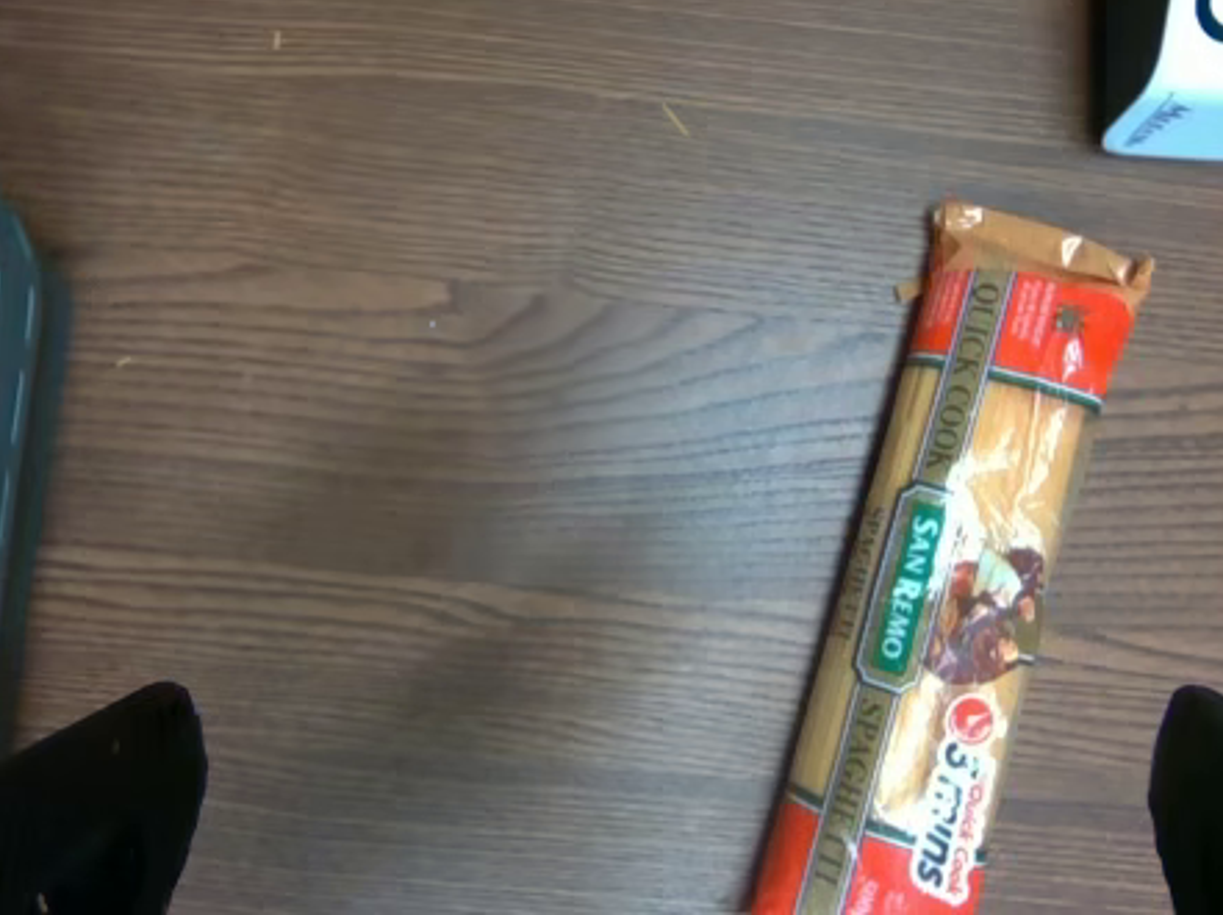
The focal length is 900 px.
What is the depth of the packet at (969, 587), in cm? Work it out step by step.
True span ≈ 7.6 cm
Edges: (850, 555), (1043, 607)
Span in pixels = sqrt((1043 - 850)^2 + (607 - 555)^2) = 200 px
Distance from the camera = focal length * true span / span in pixels = 900 * 7.6 / 200 = 34.2 cm
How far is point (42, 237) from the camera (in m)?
0.373
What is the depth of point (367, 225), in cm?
38.3
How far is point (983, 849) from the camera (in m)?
0.339
